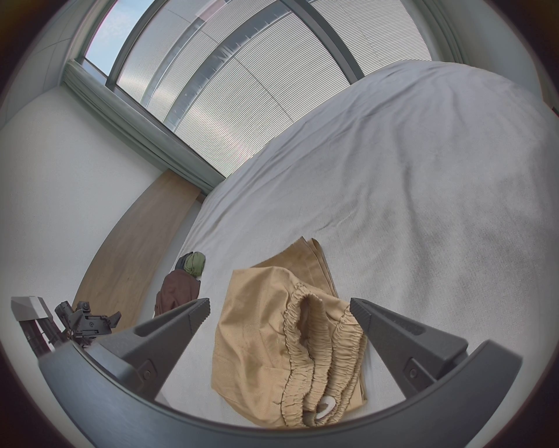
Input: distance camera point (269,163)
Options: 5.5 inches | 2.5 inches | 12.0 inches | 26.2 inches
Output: 26.2 inches
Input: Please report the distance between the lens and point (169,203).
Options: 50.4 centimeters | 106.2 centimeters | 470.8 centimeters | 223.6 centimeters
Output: 106.2 centimeters
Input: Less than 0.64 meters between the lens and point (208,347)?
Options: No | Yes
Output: Yes
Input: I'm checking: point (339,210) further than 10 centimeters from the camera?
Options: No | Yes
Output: Yes
